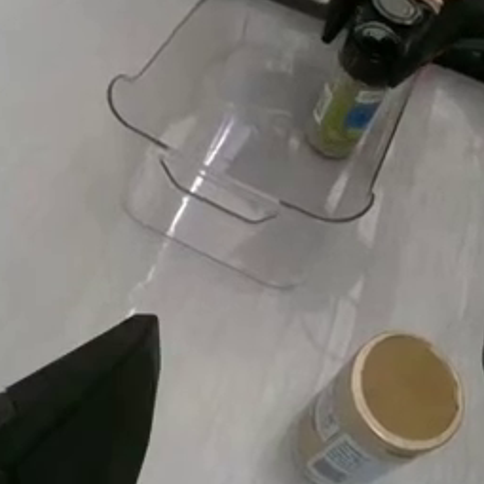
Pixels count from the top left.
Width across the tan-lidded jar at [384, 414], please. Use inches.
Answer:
2.0 in
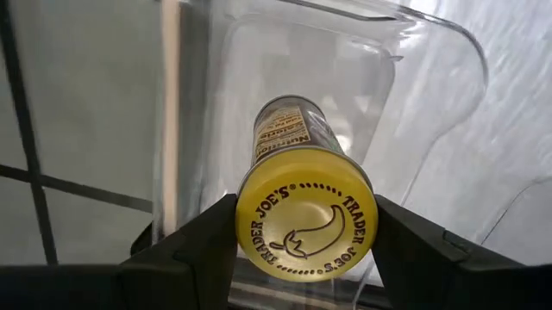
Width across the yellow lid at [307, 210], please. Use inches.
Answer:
1.8 in
